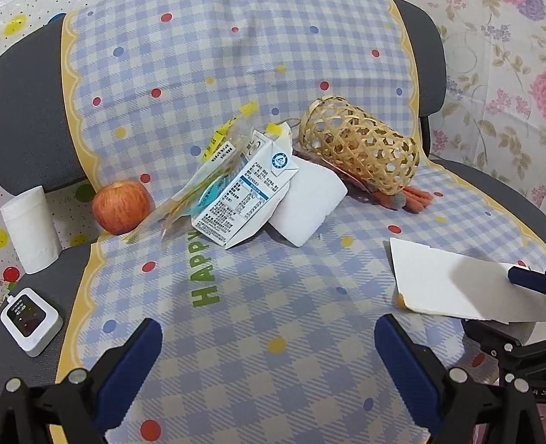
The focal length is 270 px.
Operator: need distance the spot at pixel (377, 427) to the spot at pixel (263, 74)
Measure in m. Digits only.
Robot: 0.414
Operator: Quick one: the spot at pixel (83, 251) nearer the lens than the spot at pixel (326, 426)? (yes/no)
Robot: no
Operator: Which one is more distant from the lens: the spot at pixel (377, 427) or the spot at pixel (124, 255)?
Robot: spot at pixel (124, 255)
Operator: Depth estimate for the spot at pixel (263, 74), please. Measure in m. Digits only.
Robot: 0.341
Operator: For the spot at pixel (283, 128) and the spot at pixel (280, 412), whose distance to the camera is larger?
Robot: spot at pixel (283, 128)
